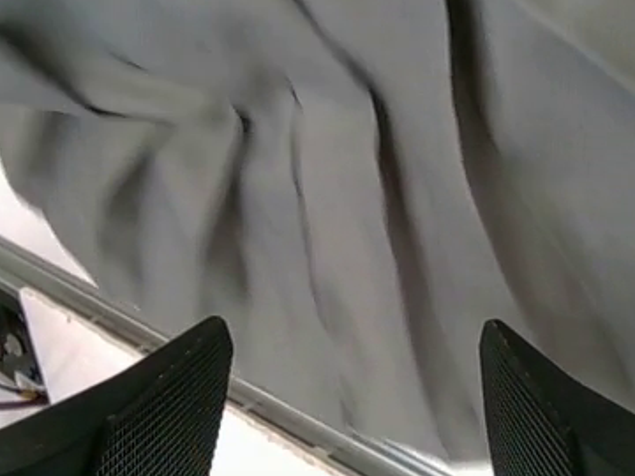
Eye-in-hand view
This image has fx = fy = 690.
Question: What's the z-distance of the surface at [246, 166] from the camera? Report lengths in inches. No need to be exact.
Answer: 11

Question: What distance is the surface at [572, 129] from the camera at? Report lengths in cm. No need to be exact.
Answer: 20

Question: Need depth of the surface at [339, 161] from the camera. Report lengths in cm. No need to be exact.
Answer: 25

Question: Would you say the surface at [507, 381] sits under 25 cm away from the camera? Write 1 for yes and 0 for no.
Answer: 1

